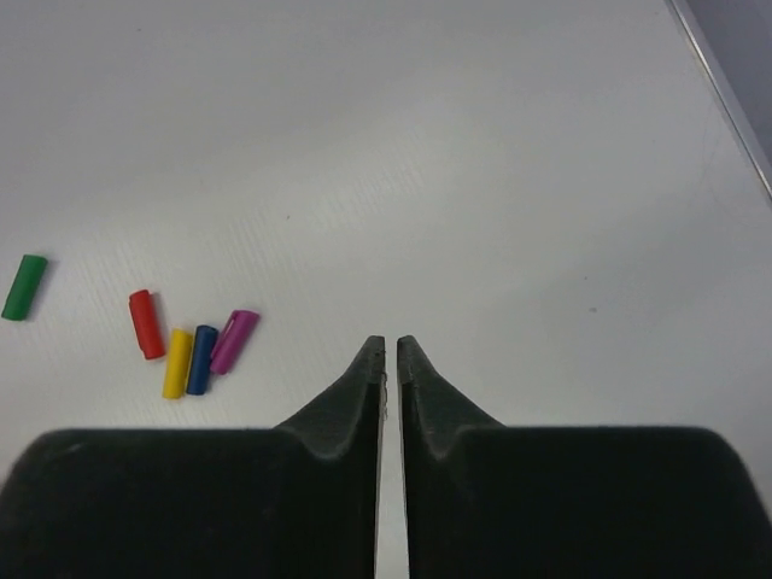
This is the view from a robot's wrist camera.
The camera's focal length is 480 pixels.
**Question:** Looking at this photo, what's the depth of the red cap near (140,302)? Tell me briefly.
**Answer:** Looks like 28.3 cm.

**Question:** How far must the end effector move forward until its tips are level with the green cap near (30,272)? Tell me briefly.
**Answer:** Close to 10.9 cm.

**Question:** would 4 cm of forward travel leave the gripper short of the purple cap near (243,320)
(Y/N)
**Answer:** Y.

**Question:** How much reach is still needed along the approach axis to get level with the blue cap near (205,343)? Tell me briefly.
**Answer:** 7.4 cm along the approach axis.

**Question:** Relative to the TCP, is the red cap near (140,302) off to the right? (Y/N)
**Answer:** N.

